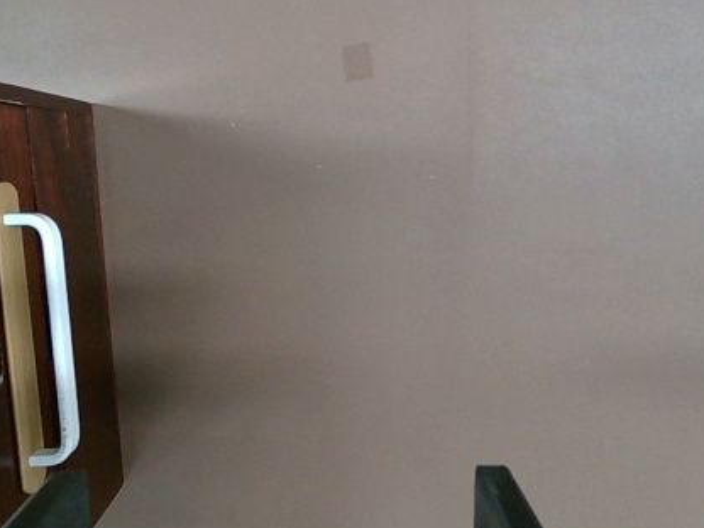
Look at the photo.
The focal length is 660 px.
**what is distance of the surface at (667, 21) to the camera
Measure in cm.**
51.8 cm.

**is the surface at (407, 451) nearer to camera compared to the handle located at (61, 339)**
No.

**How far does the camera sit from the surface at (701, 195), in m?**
0.542 m.

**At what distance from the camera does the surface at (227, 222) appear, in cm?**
55.4 cm.

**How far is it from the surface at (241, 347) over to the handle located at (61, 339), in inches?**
7.2 in.

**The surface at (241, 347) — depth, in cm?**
57.3 cm.

